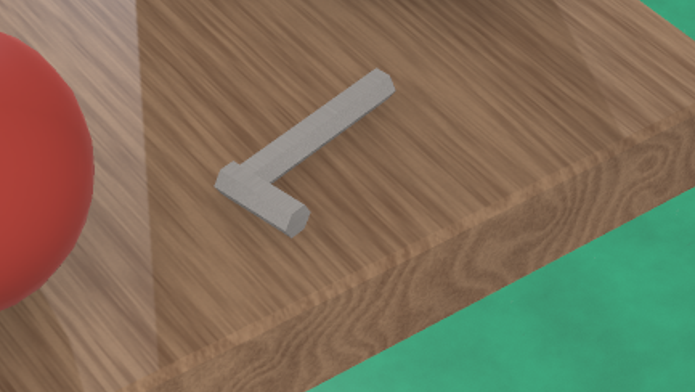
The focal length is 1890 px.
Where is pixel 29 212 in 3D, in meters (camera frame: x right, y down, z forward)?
(-0.062, 0.003, 0.370)

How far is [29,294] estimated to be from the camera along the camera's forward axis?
39.1 centimetres

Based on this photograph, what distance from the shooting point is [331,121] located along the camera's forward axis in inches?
17.36

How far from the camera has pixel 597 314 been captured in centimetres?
130.1

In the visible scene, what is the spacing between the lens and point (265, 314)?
40.4cm

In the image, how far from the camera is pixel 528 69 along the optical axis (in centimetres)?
46.7

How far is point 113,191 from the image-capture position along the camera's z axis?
16.97 inches

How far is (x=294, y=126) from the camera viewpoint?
43.8 centimetres

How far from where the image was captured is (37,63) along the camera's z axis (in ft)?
1.259
